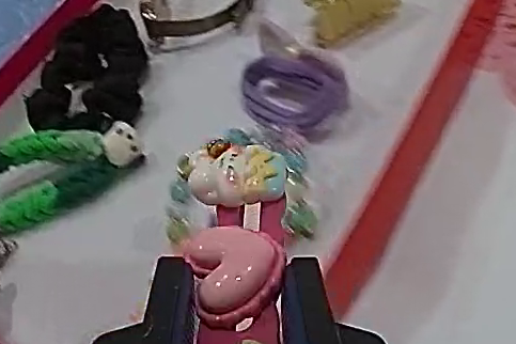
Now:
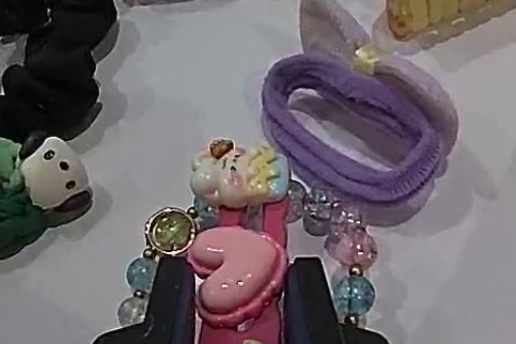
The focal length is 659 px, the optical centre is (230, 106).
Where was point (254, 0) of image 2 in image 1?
[235, 39]
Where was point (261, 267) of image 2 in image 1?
moved
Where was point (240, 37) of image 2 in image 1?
[228, 60]
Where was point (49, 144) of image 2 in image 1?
[119, 126]
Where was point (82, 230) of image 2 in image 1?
[138, 177]
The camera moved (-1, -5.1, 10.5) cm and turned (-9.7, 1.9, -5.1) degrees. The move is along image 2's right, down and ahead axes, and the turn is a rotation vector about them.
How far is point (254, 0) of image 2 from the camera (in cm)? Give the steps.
In image 1: (235, 39)
Lens distortion: small
Corrected for the turn = (235, 39) rotated by (9.7, -1.9, 5.1) degrees = (224, -77)
Shift in y = -77 − 0 = -77 px
Pixels from centre = -77 − 106 = -183 px
Depth = (focal length × move down − pixels from centre × move ahead) / shift = (659 × (-5.1) − (-183) × 10.5) / (-77) = (-3360.9 − (-1921.5)) / (-77) = -1439.4 / (-77) = 18.7 cm
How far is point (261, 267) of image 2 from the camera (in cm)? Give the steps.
In image 1: it moved, so can't triangulate
Depth ≈ 11.9 cm
